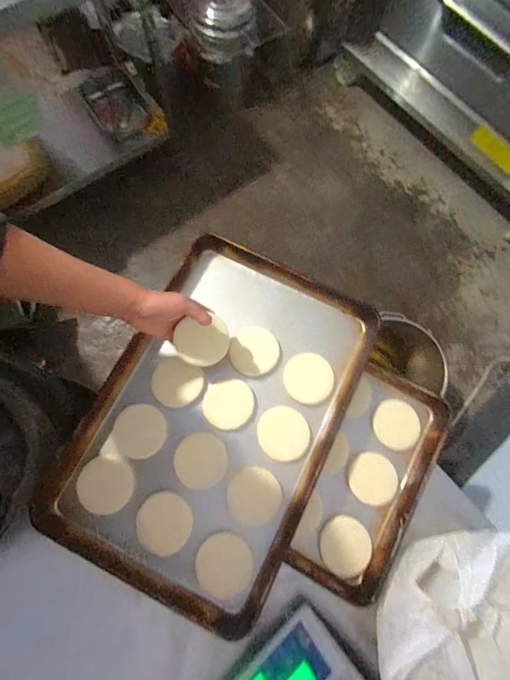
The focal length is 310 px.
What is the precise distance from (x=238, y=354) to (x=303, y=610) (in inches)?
18.47

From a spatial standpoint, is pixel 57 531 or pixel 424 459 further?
pixel 424 459

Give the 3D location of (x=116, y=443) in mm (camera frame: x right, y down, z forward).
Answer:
(-253, 191, 563)

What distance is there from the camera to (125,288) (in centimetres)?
45.6

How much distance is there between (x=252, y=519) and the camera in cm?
53.2

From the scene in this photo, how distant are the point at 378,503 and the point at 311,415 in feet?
0.68

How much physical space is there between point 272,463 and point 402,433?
27.9 centimetres

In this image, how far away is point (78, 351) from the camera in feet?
1.72

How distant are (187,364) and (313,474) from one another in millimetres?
304

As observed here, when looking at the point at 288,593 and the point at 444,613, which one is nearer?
the point at 444,613

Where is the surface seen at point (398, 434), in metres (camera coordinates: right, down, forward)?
(0.290, 0.193, 0.631)

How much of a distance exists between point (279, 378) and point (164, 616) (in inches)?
21.43

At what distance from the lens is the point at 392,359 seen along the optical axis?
0.66m

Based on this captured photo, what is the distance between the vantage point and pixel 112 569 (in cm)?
48.6

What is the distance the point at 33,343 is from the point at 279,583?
60.9 centimetres

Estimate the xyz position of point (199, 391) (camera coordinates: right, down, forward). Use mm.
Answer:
(-104, 99, 589)

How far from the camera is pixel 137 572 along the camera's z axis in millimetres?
487

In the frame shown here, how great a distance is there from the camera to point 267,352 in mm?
625

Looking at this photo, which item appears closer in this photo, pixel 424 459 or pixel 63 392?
pixel 63 392

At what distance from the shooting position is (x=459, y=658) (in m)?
0.47

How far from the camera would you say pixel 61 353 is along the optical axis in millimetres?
514
